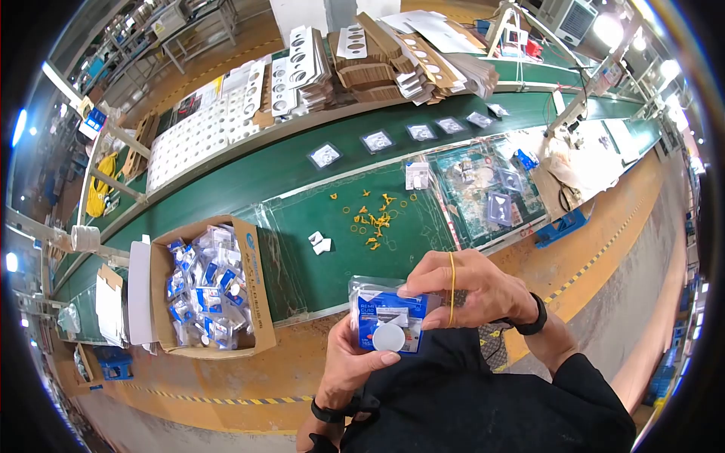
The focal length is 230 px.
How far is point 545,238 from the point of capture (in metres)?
1.318

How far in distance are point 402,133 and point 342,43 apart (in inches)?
16.06

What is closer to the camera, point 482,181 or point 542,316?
point 542,316

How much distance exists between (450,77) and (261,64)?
893mm

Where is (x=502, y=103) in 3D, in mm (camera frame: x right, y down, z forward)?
(653, -552, 816)

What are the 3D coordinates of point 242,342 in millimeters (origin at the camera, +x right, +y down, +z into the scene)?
(-356, 360, 569)

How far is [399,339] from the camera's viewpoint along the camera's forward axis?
0.228m

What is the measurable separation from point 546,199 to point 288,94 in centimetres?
114.4

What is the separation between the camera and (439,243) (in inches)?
27.25

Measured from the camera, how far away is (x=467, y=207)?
2.372 ft

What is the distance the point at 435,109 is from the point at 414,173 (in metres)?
0.343

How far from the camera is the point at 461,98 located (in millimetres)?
808

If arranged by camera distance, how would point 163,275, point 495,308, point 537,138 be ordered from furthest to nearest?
point 537,138 > point 163,275 > point 495,308

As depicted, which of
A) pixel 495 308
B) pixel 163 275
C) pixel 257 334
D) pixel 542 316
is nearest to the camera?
pixel 495 308

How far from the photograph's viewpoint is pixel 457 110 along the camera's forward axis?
2.702ft

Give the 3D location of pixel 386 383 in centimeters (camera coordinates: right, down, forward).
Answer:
(4.5, 28.3, 33.8)

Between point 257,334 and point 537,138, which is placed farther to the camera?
point 537,138

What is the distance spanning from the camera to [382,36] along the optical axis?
564 millimetres

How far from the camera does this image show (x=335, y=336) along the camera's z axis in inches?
10.19

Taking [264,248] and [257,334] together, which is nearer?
[257,334]

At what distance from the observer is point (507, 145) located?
764 millimetres

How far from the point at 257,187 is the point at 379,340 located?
0.709 metres

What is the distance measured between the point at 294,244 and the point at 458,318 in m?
0.593
